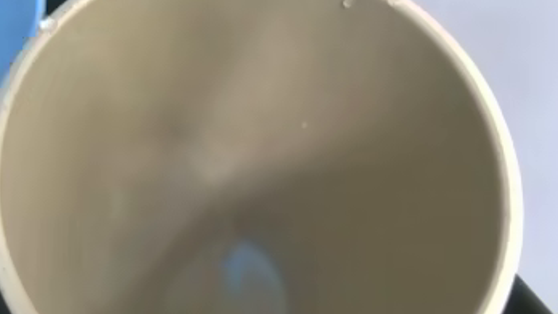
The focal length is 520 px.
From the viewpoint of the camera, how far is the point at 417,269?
0.310 ft

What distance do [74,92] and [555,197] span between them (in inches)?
14.99

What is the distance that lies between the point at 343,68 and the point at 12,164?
0.064 metres

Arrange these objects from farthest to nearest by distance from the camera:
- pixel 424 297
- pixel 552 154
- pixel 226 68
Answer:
pixel 552 154, pixel 226 68, pixel 424 297

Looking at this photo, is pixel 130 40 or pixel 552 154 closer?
pixel 130 40

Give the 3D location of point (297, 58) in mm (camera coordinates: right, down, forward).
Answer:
(3, -19, 107)

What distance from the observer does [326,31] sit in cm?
10.1

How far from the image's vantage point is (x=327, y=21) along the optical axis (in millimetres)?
100

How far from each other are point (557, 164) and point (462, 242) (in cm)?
33.3

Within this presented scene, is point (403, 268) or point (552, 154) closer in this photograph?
point (403, 268)

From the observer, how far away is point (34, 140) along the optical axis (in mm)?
79

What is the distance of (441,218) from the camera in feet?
0.306

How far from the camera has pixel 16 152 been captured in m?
0.073

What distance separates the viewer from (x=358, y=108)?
108mm

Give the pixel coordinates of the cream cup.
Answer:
[247, 183]

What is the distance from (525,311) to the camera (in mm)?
87

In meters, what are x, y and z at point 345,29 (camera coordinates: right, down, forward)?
(0.011, -0.023, 0.100)

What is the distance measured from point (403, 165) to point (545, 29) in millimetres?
287
